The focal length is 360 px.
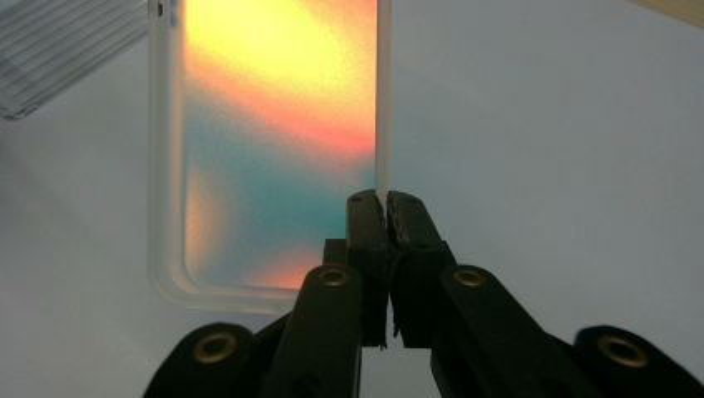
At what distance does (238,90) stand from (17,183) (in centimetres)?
18.6

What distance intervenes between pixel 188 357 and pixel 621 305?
0.658 feet

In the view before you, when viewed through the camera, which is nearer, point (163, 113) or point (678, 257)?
point (163, 113)

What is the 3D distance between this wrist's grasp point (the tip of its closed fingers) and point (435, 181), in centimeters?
10.2

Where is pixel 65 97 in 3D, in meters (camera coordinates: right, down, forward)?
(-0.179, -0.064, 0.225)

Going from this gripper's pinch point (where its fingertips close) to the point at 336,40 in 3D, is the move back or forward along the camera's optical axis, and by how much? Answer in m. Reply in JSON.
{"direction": "back", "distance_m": 0.017}

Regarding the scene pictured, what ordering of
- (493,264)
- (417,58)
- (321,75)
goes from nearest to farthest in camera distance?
1. (321,75)
2. (493,264)
3. (417,58)

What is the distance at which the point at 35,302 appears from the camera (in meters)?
0.172

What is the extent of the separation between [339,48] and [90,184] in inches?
7.04

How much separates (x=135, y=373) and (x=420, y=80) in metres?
0.225

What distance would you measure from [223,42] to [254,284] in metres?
0.067

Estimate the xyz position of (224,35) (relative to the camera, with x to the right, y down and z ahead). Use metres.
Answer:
(-0.034, -0.044, 0.097)

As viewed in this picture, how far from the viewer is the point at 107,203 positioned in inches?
7.67

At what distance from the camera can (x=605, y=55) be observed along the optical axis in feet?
0.821

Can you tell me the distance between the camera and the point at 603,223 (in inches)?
7.71

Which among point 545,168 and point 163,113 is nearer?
point 163,113

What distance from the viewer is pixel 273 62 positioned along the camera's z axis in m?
0.097

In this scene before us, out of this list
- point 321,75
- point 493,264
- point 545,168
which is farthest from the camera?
point 545,168

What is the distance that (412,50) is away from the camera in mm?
249

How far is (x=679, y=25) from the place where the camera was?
26.4 cm

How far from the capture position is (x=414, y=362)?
16.5cm

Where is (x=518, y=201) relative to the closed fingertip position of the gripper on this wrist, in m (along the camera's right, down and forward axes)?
(0.084, -0.005, 0.088)

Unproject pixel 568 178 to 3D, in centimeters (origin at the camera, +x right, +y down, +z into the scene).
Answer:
(12.5, -1.2, 20.7)

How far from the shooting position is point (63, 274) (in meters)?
0.178

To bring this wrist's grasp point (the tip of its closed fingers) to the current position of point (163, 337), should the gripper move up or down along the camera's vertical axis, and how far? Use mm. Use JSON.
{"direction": "down", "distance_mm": 58}

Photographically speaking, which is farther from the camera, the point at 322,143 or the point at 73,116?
the point at 73,116
